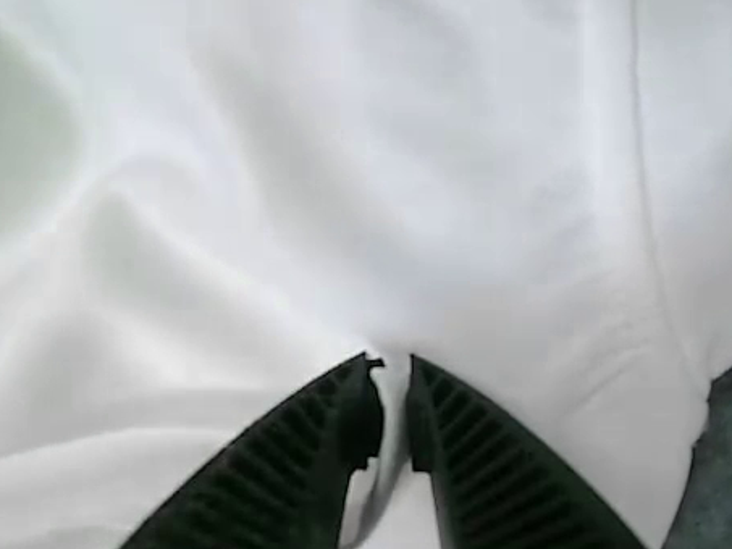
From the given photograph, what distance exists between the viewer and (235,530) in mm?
94

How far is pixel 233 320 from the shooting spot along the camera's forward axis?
0.154 metres

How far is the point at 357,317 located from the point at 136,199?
53 mm

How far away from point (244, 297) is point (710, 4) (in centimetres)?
11.3

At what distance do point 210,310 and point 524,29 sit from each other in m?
0.087

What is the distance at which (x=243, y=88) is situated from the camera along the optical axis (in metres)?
0.155

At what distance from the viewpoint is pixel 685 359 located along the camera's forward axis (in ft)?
0.479

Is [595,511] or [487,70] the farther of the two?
[487,70]

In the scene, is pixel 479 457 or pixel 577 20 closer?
pixel 479 457

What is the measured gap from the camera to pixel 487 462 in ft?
0.350

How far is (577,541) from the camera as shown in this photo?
89 mm

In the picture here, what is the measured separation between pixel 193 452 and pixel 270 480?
5.8 cm

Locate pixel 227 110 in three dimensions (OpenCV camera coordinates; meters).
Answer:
(-0.029, -0.034, 0.156)

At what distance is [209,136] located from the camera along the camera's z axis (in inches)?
6.15

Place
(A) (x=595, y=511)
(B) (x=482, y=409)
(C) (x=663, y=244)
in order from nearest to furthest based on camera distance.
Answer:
(A) (x=595, y=511)
(B) (x=482, y=409)
(C) (x=663, y=244)

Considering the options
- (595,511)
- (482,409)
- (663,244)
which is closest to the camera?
(595,511)

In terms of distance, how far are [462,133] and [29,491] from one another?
118 millimetres

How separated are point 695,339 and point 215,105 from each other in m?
0.110

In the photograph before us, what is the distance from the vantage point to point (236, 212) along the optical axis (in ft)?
0.509

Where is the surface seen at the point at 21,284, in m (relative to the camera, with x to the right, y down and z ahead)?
(-0.073, 0.002, 0.160)

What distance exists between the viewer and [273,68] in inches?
6.09

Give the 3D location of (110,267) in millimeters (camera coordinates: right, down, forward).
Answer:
(-53, -1, 158)

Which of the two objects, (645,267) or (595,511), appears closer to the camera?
(595,511)
